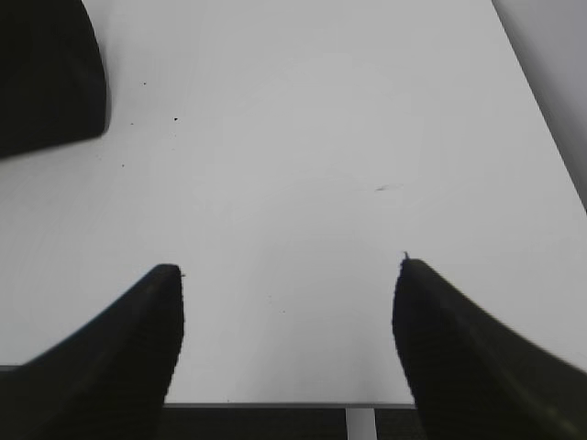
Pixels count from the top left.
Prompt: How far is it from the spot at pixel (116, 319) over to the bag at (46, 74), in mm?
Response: 355 mm.

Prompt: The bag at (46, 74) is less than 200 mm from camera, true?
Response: No.

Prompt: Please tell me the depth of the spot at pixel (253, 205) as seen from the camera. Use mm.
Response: 385 mm.

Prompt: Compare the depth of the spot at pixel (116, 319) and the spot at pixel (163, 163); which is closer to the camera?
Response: The spot at pixel (116, 319).

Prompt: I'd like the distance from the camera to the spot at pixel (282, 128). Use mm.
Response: 431 mm.

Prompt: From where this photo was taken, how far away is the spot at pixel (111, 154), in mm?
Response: 417 mm.

